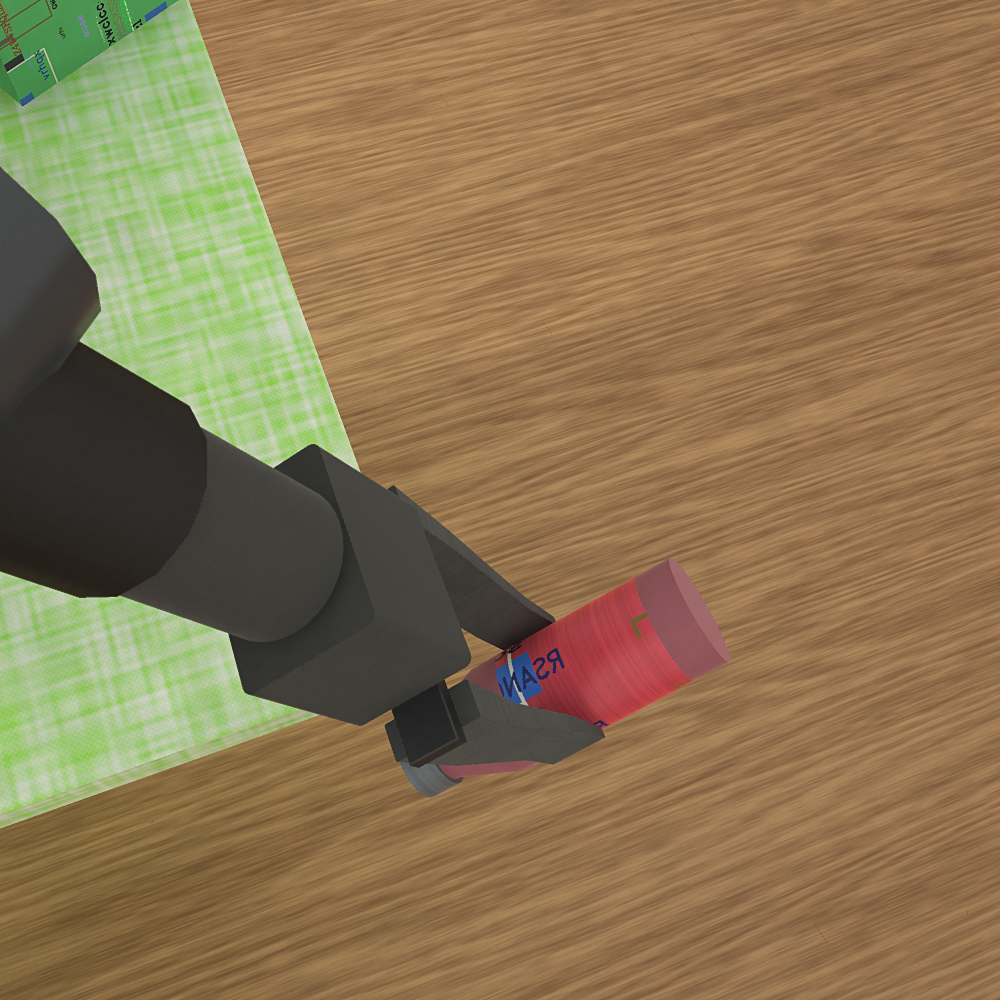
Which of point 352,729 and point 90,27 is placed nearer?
point 90,27

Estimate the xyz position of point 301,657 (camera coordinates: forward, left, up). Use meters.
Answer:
(0.286, 0.050, -0.040)

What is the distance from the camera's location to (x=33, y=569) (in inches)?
8.69

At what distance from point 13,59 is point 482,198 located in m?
0.940

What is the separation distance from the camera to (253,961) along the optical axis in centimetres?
114.3

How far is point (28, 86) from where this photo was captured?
653 millimetres

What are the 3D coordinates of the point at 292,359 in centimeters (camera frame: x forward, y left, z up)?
(60.7, 11.1, 7.5)

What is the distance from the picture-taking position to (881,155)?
5.243 feet

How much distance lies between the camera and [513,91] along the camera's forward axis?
1600 millimetres

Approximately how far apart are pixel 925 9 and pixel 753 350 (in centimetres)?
68.1

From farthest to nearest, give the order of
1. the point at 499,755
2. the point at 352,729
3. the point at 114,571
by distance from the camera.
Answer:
the point at 352,729 → the point at 499,755 → the point at 114,571

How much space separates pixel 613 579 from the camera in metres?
1.326

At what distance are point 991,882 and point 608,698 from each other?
0.992 metres

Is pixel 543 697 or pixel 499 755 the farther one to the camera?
pixel 543 697

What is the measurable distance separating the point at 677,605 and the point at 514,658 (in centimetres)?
6.8

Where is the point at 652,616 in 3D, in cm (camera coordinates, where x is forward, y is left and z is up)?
(41.7, -5.6, -4.3)

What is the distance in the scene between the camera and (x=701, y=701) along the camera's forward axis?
1.276 m

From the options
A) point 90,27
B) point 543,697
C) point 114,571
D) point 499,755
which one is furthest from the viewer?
point 90,27

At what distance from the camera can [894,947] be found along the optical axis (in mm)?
1188

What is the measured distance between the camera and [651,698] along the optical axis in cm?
42.8

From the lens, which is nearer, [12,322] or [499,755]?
[12,322]

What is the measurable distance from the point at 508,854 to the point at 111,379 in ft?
3.475

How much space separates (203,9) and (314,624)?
1.567 meters
